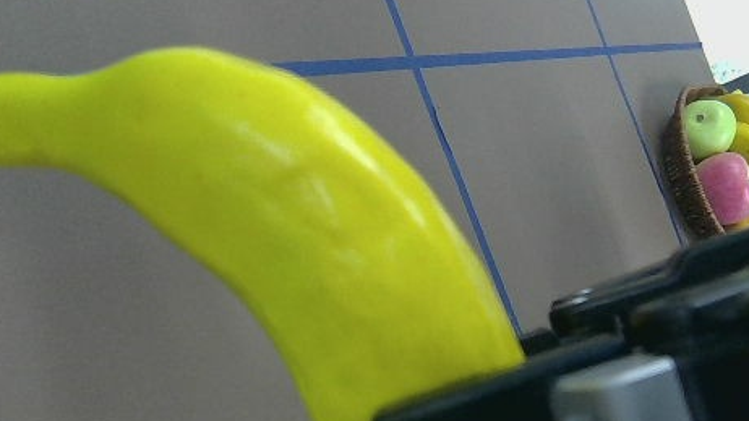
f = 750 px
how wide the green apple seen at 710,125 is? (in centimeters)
6.5 centimeters

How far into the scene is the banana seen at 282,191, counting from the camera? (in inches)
4.3 inches

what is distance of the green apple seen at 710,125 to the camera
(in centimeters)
89.5 centimeters

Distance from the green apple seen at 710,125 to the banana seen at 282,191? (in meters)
0.904 meters

